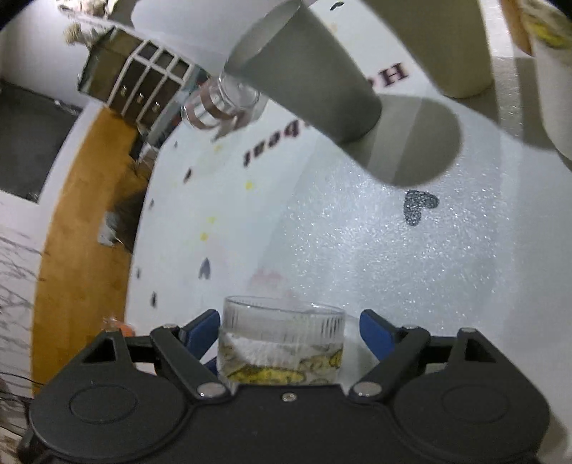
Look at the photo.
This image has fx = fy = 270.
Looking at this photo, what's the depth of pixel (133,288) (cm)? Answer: 56.4 cm
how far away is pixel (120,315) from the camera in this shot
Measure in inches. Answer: 42.2 in
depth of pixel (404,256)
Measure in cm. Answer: 15.7 cm
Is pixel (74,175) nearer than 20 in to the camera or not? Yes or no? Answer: No
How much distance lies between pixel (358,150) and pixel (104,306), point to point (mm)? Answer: 1309 mm
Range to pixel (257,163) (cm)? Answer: 30.3 cm
